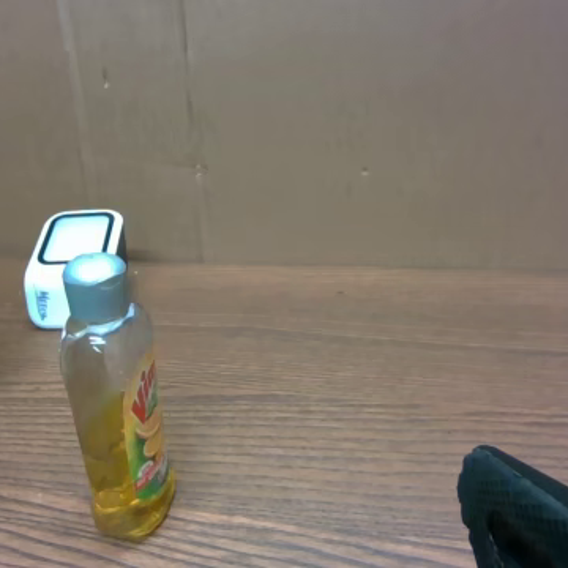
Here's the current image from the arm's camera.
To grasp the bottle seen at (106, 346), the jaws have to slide left.
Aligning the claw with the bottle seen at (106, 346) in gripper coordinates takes 2.1 inches left and 2.4 inches down.
